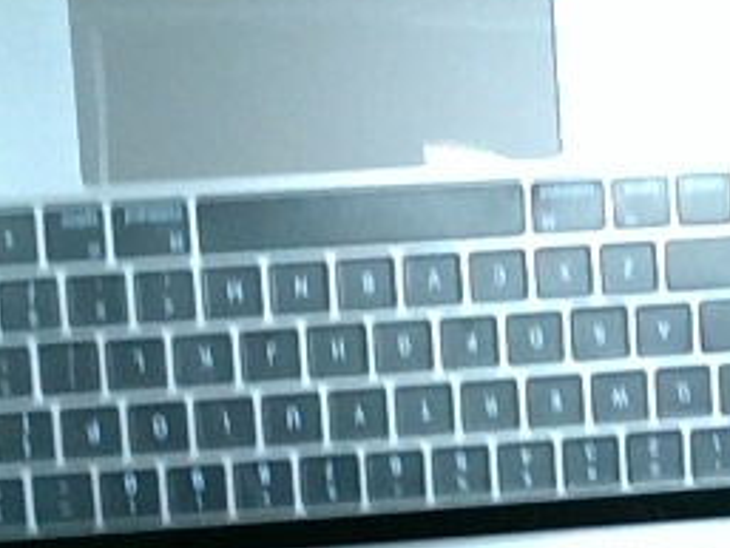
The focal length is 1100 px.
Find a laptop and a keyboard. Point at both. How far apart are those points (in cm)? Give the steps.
Laptop: at (319, 262), depth ≈ 31.1 cm
Keyboard: at (86, 367), depth ≈ 30.9 cm
Difference across the image ≈ 7.2 cm
Depth difference = 31.1 - 30.9 = 0.2 cm
Straight-line distance = √(difference across the image² + depth difference²) = √(7.2² + 0.2²) = 7.2 cm
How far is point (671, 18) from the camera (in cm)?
31.5
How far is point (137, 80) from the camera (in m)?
0.31
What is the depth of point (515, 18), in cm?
31.2
